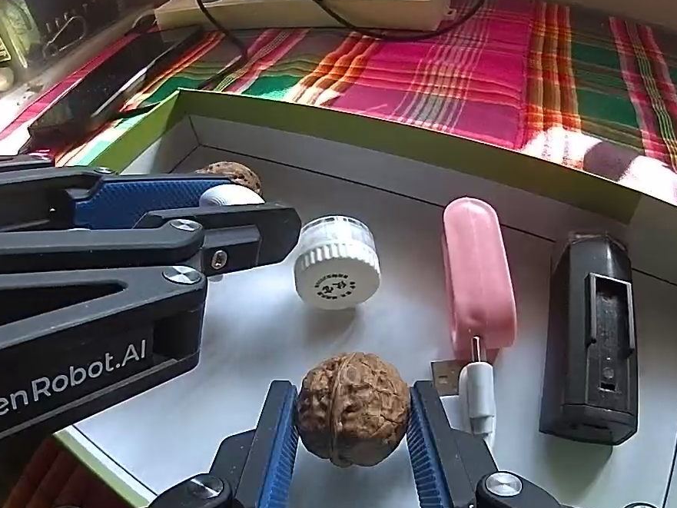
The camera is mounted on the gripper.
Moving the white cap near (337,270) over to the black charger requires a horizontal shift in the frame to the right.
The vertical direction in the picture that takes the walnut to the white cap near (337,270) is up.
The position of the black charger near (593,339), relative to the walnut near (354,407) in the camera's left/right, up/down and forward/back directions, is 65 millimetres to the right, 13 millimetres up and 10 millimetres forward.
